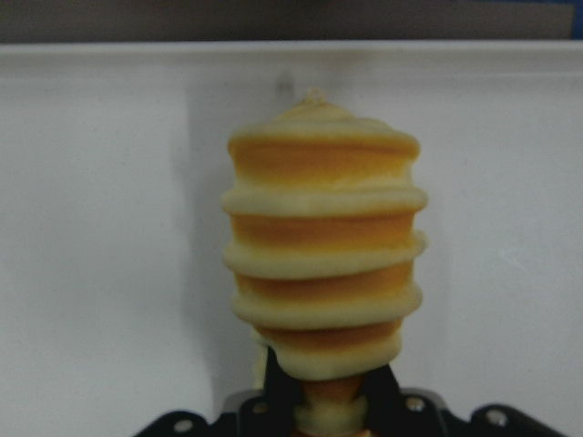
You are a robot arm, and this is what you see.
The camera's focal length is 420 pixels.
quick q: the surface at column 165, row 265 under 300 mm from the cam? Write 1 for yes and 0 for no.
1
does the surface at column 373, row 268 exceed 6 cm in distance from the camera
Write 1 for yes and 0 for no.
1
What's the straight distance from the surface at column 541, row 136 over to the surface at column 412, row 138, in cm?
6.3 cm
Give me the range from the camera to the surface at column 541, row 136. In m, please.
0.154 m
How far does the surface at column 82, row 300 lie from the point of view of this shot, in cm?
15.7 cm
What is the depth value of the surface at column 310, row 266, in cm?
11.1 cm
